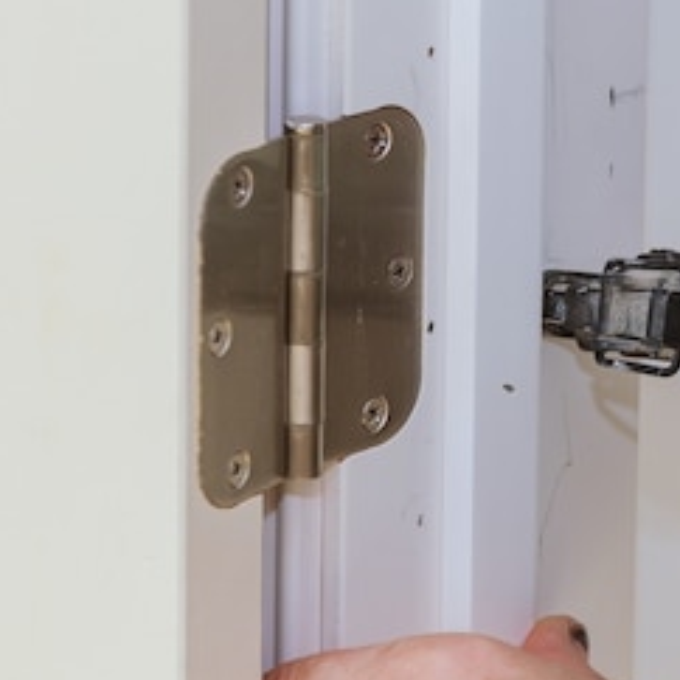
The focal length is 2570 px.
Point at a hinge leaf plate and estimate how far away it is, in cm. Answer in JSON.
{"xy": [313, 313], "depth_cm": 66.5}
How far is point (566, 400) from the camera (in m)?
0.778
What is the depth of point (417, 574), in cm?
71.9
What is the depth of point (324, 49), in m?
0.665
